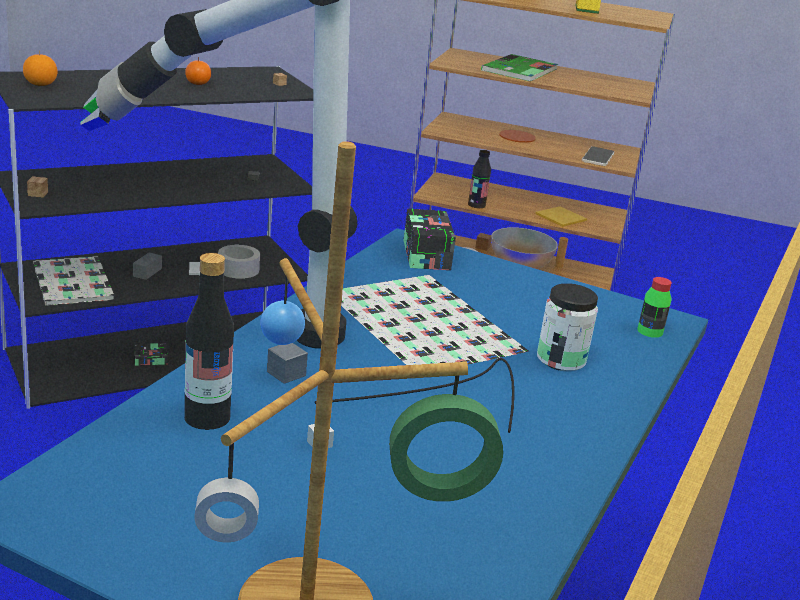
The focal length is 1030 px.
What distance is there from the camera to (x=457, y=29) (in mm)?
4314

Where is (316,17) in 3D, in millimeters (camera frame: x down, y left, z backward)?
(-379, 112, -1384)

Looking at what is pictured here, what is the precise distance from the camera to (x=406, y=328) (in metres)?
1.656

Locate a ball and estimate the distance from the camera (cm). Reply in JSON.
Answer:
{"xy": [282, 322], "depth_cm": 97.9}

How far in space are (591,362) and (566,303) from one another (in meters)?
0.137

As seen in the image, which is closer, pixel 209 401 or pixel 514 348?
pixel 209 401

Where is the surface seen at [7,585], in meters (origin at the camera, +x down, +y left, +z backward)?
(0.538, 0.740, -1.944)

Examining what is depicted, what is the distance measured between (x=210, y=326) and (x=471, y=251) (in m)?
0.798

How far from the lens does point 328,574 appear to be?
43.19 inches

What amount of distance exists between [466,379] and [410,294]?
291mm

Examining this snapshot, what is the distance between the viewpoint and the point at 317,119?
1435 millimetres

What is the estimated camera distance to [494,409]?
1462 millimetres

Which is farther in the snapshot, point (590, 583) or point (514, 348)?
point (590, 583)

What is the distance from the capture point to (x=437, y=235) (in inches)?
72.82

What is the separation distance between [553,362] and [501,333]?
0.128m

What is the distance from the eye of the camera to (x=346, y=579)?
1.093 m

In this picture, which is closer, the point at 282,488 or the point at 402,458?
the point at 402,458

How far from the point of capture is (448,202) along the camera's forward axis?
2.935 metres
